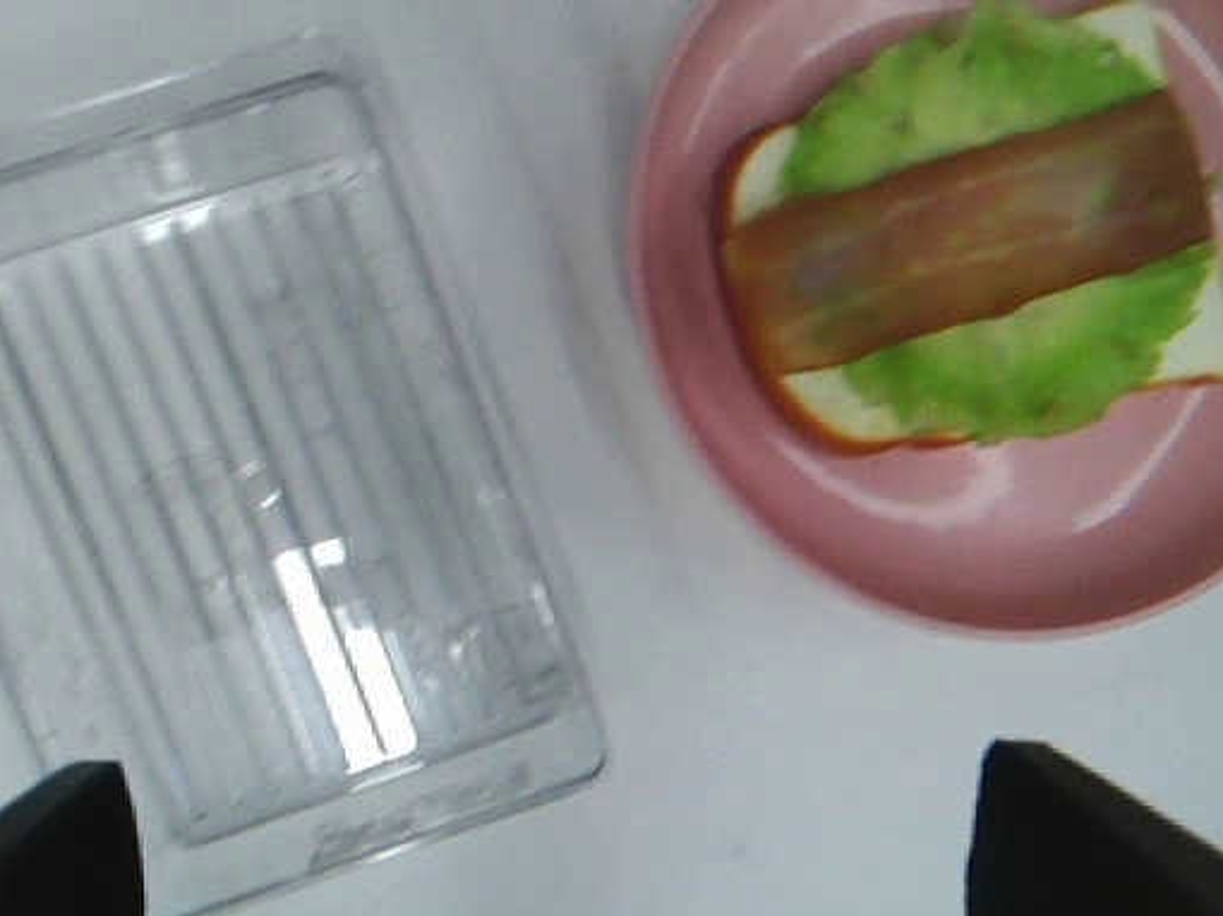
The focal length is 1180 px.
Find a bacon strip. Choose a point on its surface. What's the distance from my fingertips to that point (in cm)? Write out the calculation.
Where the fingertips would meet: pixel (548, 834), depth ≈ 12.1 cm
Bacon strip: pixel (962, 238), depth ≈ 30.9 cm
Forward = object depth − fingertip depth = 30.9 − 12.1 = 18.8 cm
Right of the fingertips ≈ 10.7 cm
Down from the fingertips ≈ -10.6 cm
Distance = √(forward² + right² + down²) = √(18.8² + 10.7² + (-10.6)²) = 24.1 cm
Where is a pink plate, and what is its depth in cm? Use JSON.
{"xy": [1089, 528], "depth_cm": 34.4}
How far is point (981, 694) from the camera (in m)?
0.35
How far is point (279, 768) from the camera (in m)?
0.34
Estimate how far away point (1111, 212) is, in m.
0.31
